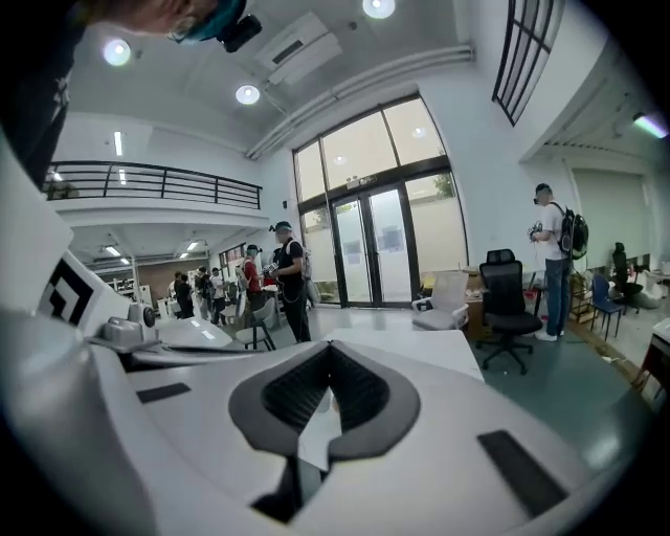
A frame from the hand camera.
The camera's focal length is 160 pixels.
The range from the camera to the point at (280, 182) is 393 centimetres.
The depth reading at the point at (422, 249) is 265 centimetres.
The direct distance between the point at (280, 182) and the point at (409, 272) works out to 392 centimetres.
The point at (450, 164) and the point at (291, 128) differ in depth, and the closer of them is the point at (450, 164).
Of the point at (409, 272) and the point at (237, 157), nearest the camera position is the point at (409, 272).
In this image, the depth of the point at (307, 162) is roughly 384 centimetres.
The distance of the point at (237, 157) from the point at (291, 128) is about 181 centimetres.
